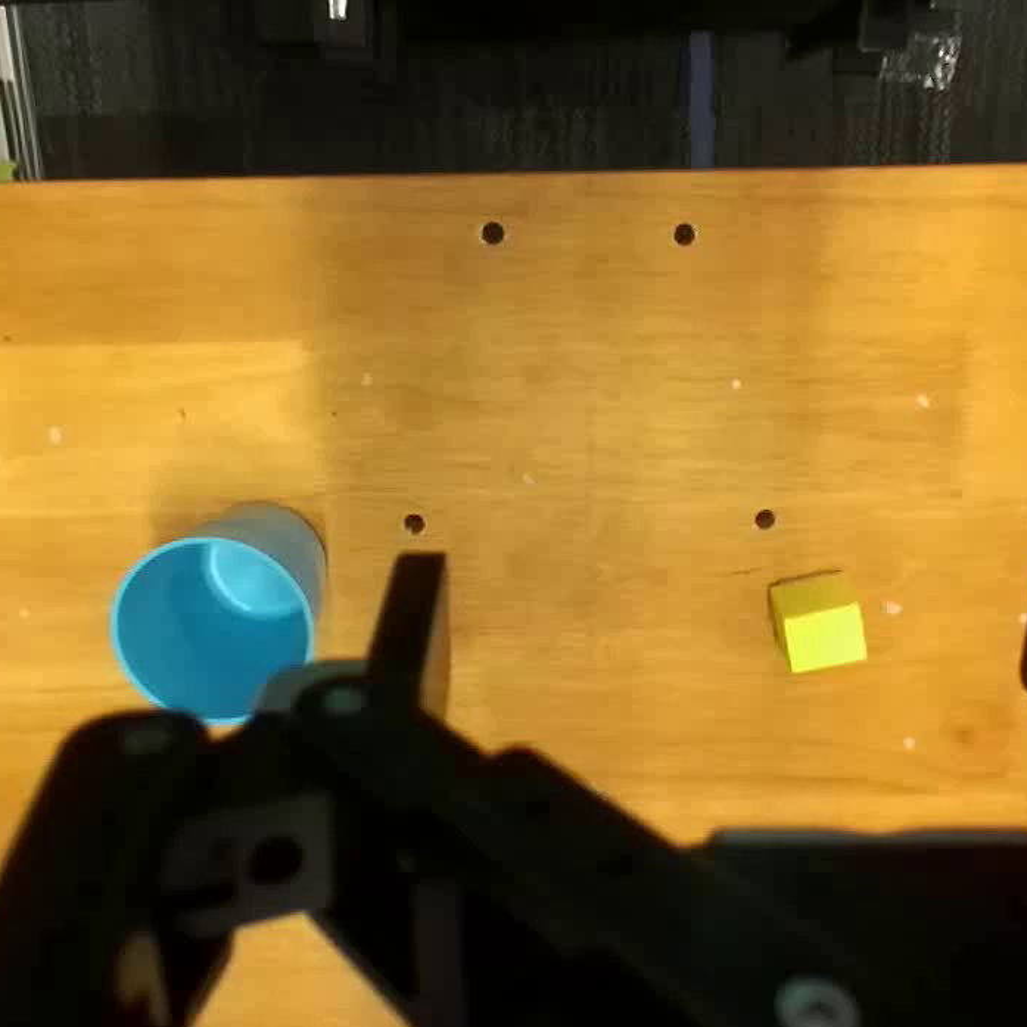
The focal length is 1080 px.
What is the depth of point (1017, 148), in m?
1.168
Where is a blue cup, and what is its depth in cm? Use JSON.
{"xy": [218, 597], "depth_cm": 50.6}
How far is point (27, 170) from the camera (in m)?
1.173
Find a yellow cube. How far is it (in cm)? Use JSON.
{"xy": [815, 600], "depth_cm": 48.9}
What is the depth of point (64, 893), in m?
0.086
